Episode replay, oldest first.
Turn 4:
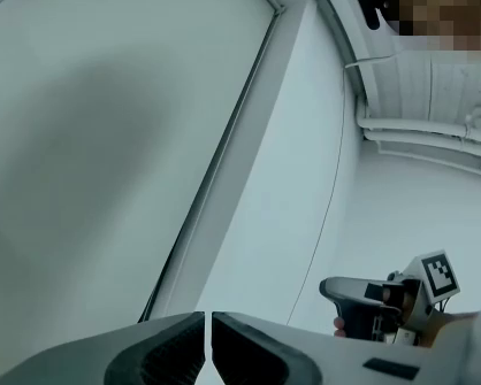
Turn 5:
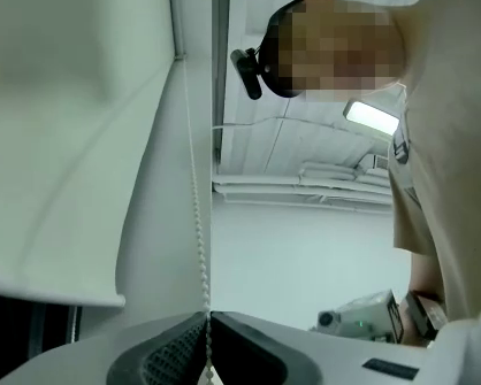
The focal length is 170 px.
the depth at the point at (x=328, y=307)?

From the viewpoint of this photo, the point at (x=328, y=307) is 1654 mm away.

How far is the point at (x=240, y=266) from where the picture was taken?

The point at (x=240, y=266) appears at a camera distance of 1747 mm.

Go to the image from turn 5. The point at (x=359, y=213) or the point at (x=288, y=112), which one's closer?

Comparing the point at (x=288, y=112) with the point at (x=359, y=213), the nearer to the camera is the point at (x=288, y=112).

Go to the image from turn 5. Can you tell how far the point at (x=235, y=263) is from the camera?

The estimated depth of the point at (x=235, y=263) from the camera is 1751 mm.

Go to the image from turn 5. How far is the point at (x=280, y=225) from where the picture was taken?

The distance between the lens and the point at (x=280, y=225) is 2157 mm.

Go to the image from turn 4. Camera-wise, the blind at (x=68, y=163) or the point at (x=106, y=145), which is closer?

In the comparison between the blind at (x=68, y=163) and the point at (x=106, y=145), the closer to the camera is the blind at (x=68, y=163).

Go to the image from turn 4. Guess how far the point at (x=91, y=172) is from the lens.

In camera coordinates, the point at (x=91, y=172) has a depth of 297 mm.

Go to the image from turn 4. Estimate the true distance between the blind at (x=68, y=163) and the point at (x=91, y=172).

In the real scene, the blind at (x=68, y=163) and the point at (x=91, y=172) are separated by 53 mm, point to point.

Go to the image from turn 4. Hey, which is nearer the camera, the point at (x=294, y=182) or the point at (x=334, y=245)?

Between the point at (x=334, y=245) and the point at (x=294, y=182), the nearer to the camera turns out to be the point at (x=294, y=182).

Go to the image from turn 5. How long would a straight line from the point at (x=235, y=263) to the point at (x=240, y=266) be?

Measured in 3D, the distance from the point at (x=235, y=263) to the point at (x=240, y=266) is 55 mm.

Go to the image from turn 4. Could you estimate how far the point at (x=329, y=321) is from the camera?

The point at (x=329, y=321) has a depth from the camera of 1227 mm.

